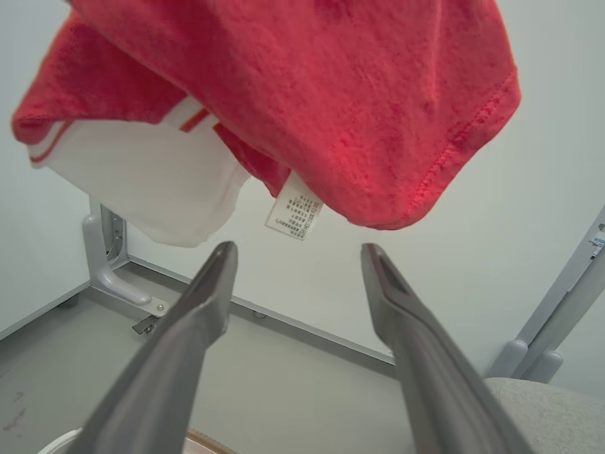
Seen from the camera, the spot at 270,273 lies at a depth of 734 millimeters.
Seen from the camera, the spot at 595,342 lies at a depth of 583 millimeters.
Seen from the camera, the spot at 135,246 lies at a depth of 821 millimeters.
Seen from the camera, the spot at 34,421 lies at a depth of 498 millimeters.
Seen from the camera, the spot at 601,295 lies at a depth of 554 millimeters.
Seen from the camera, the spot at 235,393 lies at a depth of 638 millimeters.
